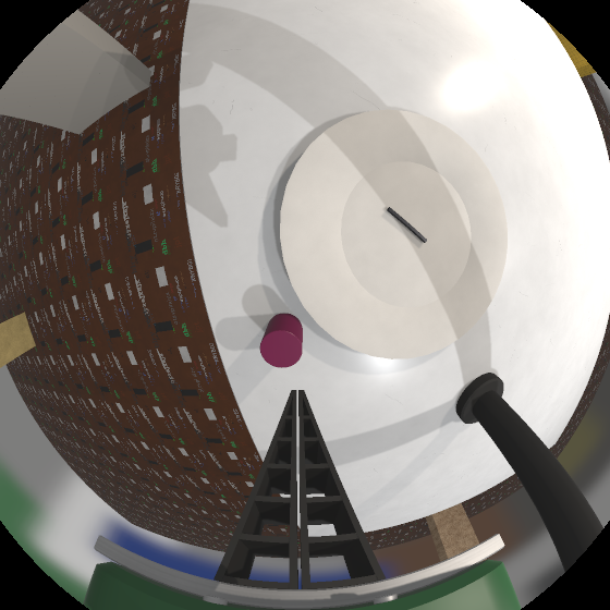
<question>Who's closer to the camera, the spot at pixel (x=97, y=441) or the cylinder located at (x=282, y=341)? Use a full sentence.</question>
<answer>Between the spot at pixel (x=97, y=441) and the cylinder located at (x=282, y=341), the lens is nearest to the cylinder located at (x=282, y=341).</answer>
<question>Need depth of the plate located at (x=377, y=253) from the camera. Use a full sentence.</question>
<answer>Looking through the camera, the plate located at (x=377, y=253) is about 21.5 cm away.</answer>
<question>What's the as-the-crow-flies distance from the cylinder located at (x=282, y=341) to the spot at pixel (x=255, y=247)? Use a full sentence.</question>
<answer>The segment joining the cylinder located at (x=282, y=341) and the spot at pixel (x=255, y=247) has a length of 9.4 cm.</answer>
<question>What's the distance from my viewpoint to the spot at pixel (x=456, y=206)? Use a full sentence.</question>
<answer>Judging by eye, the spot at pixel (x=456, y=206) is 19.9 cm from the camera.</answer>
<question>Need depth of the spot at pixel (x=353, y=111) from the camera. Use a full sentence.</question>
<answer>The range from the camera to the spot at pixel (x=353, y=111) is 17.5 cm.</answer>
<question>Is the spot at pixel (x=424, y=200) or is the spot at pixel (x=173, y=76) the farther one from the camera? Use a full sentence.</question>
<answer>Between the spot at pixel (x=424, y=200) and the spot at pixel (x=173, y=76), the object deeper in the scene is the spot at pixel (x=173, y=76).</answer>
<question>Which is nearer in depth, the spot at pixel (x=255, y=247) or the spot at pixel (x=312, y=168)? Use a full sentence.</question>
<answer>Comparing the spot at pixel (x=255, y=247) and the spot at pixel (x=312, y=168), the smaller distance from the camera belongs to the spot at pixel (x=312, y=168).</answer>
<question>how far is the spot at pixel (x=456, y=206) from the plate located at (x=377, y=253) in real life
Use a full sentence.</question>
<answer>The actual distance between the plate located at (x=377, y=253) and the spot at pixel (x=456, y=206) is close to 11.1 cm.</answer>
